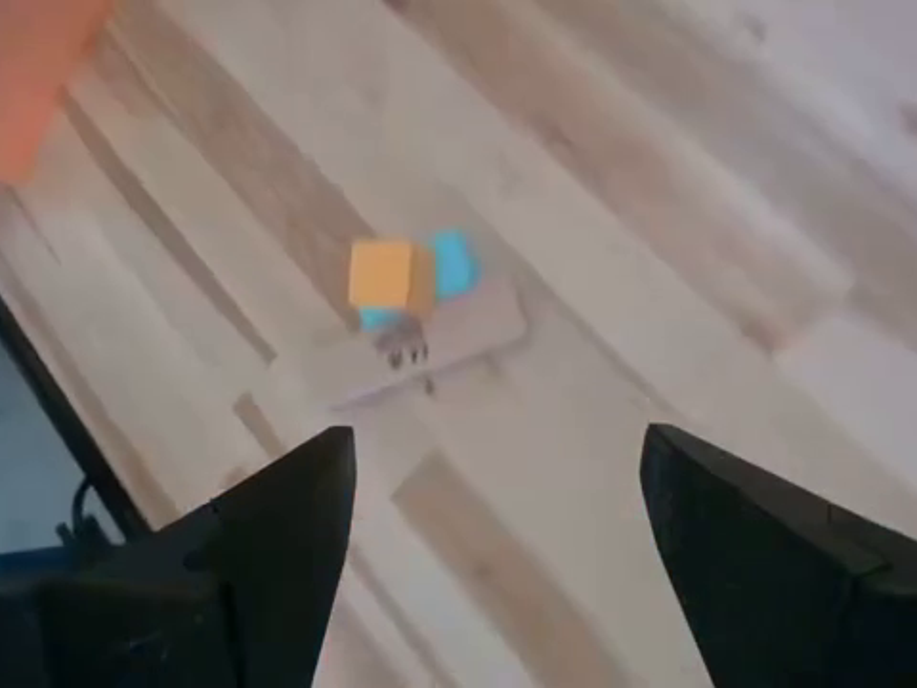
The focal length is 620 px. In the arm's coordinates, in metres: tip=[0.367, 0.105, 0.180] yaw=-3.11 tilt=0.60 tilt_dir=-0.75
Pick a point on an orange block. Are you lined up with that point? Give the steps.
Orange block: pixel (390, 264)
Where the gripper would land if it went straight down: (647, 408)
Offset right in the image ≈ -0.102 m
Offset up in the image ≈ 0.063 m
Image right, in the arm's axes = (cos(yaw), sin(yaw)) = (cos(-3.11), sin(-3.11)) = (-1.000, -0.032)
Image up, in the arm's axes = (-sin(yaw), cos(yaw)) = (0.032, -1.000)
Move = offset right × image right + offset up × image up = -0.102 × (-1.000, -0.032) + 0.063 × (0.032, -1.000) = (0.104, -0.060) m
Target = tip + move = (0.367, 0.105) + (0.104, -0.060) = (0.471, 0.045) m
Distance to move = √(0.104² + (-0.060)²) = 0.120 m
Lined up (within 0.02 m)? 0.120 ≥ 0.02, so no
